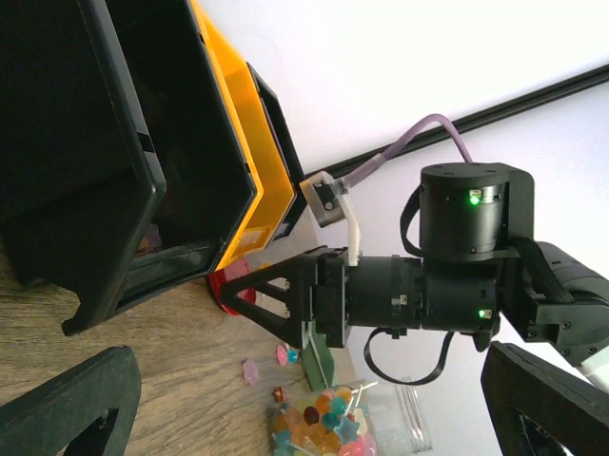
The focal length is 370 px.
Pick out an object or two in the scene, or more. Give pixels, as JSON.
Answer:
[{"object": "green scoop", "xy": [320, 363]}]

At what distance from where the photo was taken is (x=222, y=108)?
239 mm

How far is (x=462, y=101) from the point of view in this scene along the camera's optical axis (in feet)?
2.67

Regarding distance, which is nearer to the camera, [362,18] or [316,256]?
[316,256]

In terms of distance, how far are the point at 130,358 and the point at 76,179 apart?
0.07 meters

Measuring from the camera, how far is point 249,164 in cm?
24.7

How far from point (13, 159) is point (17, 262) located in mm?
42

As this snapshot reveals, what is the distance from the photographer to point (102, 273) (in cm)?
13.4

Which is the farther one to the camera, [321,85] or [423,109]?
[423,109]

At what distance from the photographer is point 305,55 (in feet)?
1.85

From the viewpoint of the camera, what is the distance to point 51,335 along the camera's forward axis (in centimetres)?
15.9

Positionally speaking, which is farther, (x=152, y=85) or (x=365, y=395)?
(x=365, y=395)

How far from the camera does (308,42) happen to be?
53.8cm

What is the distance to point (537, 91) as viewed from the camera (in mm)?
854

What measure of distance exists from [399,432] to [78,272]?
0.27m

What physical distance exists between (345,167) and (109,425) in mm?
885

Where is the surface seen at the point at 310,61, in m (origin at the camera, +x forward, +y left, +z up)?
(0.577, -0.003, 0.265)

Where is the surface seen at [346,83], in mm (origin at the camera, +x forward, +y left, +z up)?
(652, -67, 260)
